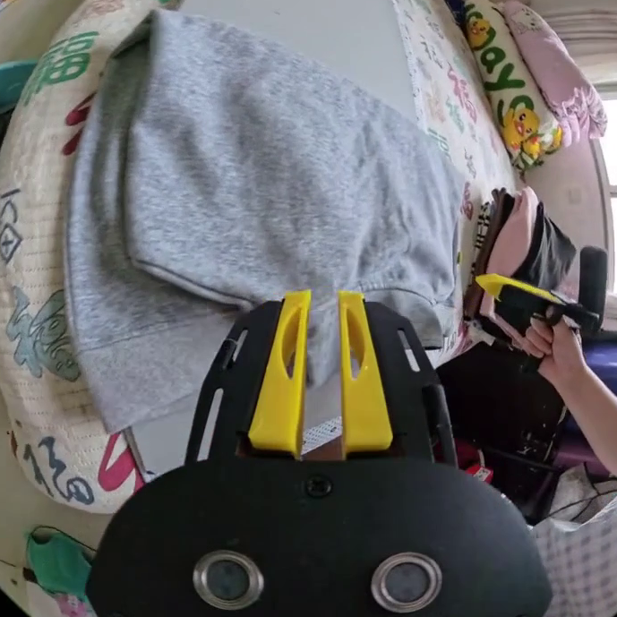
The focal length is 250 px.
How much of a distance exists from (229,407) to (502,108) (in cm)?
145.1

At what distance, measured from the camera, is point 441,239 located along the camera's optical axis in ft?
1.226

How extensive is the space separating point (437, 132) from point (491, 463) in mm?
1418

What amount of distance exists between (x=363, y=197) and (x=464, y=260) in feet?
1.389

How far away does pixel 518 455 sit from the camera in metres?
0.841

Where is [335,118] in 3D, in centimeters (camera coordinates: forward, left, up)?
(23.0, -2.8, 21.1)

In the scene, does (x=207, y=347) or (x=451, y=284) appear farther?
(x=451, y=284)

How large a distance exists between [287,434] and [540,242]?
770mm

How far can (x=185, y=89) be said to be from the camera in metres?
0.150

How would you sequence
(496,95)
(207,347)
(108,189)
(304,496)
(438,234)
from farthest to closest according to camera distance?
(496,95)
(438,234)
(207,347)
(108,189)
(304,496)

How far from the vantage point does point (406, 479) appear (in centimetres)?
4.8

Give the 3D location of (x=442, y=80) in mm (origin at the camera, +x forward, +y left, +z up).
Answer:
(457, -375, 642)

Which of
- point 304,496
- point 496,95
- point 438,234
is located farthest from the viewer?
point 496,95

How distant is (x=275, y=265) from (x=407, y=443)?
0.189 m

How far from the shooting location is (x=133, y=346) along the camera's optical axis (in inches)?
7.12

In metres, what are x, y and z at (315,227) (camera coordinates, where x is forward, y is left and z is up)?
(0.236, -0.007, 0.078)

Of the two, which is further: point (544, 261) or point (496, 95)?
point (496, 95)

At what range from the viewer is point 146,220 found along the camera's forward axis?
16.0 centimetres

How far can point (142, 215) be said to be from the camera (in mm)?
158

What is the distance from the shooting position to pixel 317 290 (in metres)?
0.246

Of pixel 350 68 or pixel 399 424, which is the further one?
pixel 350 68

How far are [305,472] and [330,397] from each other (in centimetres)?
26.3

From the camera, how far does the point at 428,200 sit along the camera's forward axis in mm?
341
